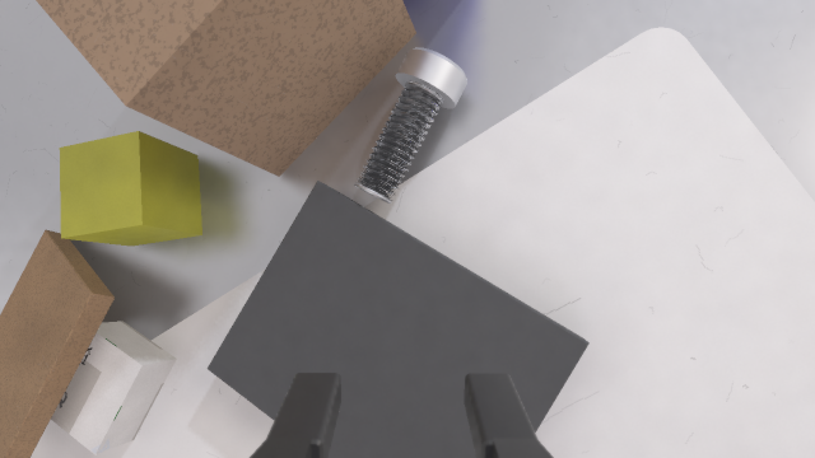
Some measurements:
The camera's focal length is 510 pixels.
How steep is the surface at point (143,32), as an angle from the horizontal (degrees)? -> 0
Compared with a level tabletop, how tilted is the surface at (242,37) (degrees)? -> 90
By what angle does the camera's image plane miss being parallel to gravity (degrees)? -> 75
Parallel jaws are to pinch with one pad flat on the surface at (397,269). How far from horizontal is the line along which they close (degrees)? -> 90
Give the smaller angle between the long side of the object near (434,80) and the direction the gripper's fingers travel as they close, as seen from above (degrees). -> 62
